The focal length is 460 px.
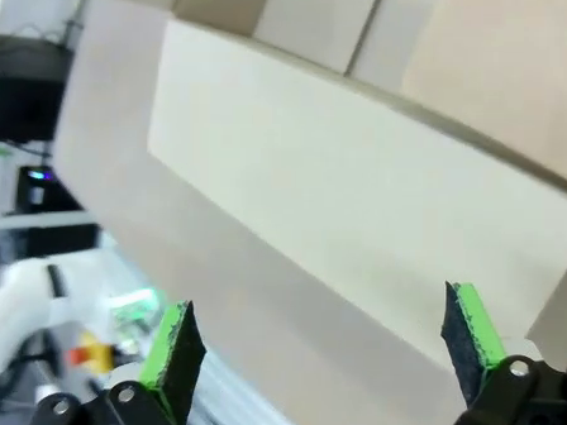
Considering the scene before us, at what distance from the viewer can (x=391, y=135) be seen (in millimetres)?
246

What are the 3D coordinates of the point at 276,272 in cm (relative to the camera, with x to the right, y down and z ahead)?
(-0.7, 5.8, 44.1)

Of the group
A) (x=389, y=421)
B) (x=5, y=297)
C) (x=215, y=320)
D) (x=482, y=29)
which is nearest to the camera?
(x=482, y=29)

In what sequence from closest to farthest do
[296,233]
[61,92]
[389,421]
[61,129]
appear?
1. [296,233]
2. [389,421]
3. [61,129]
4. [61,92]

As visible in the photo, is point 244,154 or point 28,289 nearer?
point 244,154

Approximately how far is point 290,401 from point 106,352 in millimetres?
536

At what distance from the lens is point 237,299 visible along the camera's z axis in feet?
1.556

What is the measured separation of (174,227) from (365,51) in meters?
0.299

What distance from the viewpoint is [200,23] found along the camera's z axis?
0.379 metres

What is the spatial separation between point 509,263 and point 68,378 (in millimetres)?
3004

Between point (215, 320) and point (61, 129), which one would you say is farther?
point (61, 129)

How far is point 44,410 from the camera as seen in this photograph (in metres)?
0.092

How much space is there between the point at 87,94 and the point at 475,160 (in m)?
0.600

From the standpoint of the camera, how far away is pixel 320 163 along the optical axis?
0.281 metres

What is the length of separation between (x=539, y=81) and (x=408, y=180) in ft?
0.292

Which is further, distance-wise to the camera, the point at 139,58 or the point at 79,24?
the point at 79,24

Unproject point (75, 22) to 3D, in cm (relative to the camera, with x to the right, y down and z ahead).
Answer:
(-119.6, -107.0, 228.2)

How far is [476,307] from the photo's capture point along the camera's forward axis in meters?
0.123

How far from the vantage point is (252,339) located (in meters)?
0.467

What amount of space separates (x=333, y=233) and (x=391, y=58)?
160mm

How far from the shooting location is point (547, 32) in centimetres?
18.1

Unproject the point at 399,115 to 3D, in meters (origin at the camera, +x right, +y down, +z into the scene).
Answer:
(0.063, -0.053, 0.241)

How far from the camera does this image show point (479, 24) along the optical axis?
0.649 ft
